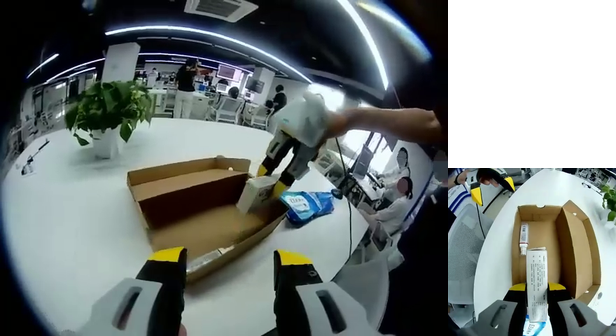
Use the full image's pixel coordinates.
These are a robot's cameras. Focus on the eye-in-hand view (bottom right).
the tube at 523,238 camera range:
24 cm.
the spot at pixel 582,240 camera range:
21 cm.
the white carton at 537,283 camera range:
9 cm.
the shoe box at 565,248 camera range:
22 cm.
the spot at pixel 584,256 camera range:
19 cm.
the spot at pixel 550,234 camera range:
27 cm.
